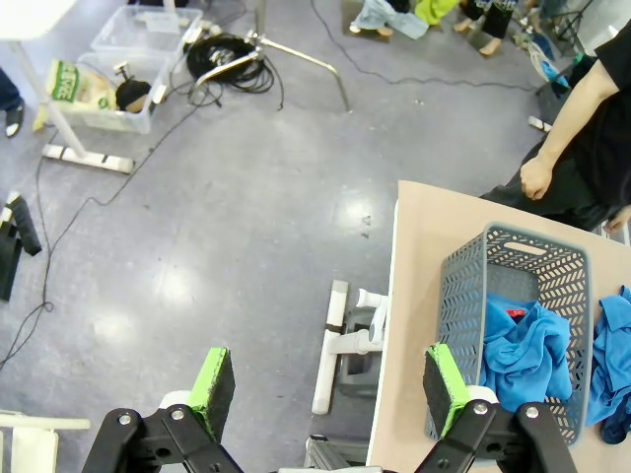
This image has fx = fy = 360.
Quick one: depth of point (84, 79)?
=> 1.29 m
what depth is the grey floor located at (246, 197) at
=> 1.42 m
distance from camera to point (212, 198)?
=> 1.40 m
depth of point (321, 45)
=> 1.76 m
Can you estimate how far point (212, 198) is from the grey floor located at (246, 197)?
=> 0.14 m
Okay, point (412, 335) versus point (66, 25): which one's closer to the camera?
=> point (412, 335)
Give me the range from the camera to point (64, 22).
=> 1.67 m
